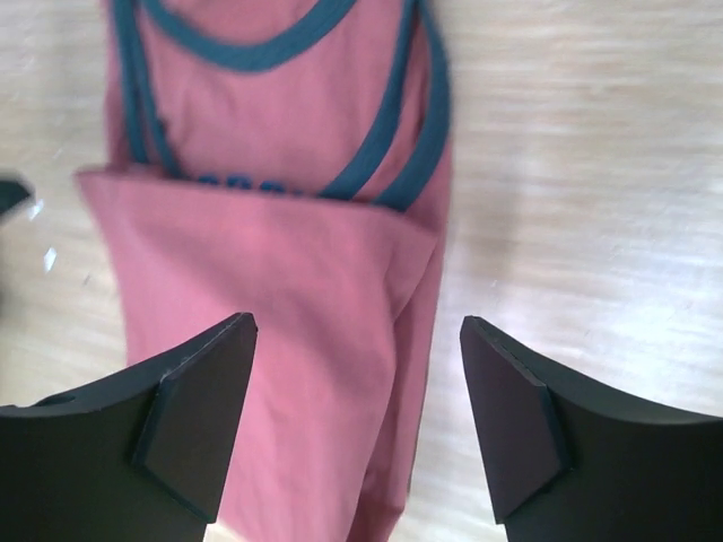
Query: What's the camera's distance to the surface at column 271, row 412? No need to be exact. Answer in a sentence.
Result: The surface at column 271, row 412 has a depth from the camera of 25 cm.
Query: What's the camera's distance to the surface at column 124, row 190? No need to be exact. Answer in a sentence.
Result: The surface at column 124, row 190 has a depth from the camera of 27 cm.
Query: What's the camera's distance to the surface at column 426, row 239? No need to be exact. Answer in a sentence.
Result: The surface at column 426, row 239 has a depth from the camera of 23 cm.
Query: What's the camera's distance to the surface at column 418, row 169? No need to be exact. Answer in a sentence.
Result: The surface at column 418, row 169 has a depth from the camera of 24 cm.
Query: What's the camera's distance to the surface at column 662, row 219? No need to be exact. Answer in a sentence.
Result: The surface at column 662, row 219 has a depth from the camera of 20 cm.
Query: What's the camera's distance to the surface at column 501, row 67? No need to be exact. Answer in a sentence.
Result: The surface at column 501, row 67 has a depth from the camera of 22 cm.
